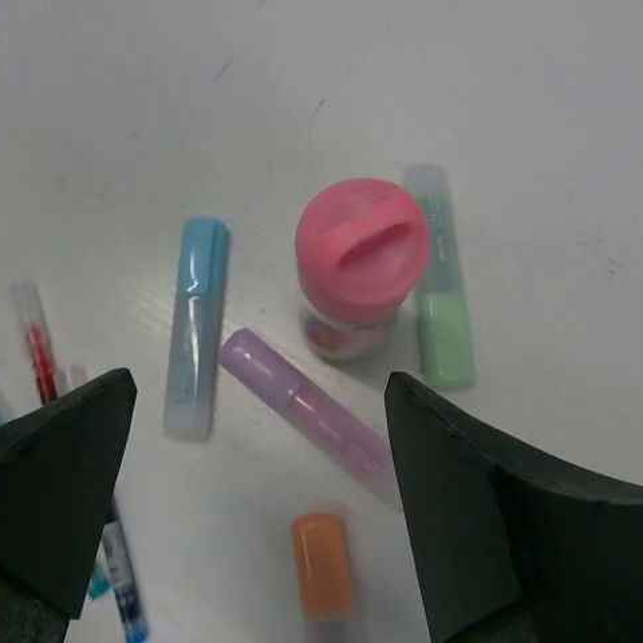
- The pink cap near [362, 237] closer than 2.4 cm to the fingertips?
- no
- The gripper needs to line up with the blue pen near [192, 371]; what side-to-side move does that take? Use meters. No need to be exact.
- left 0.04 m
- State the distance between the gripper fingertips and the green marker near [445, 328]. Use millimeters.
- approx. 154 mm
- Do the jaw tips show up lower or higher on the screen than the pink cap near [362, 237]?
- lower
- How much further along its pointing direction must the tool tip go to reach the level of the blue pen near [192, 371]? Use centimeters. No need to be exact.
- approx. 8 cm
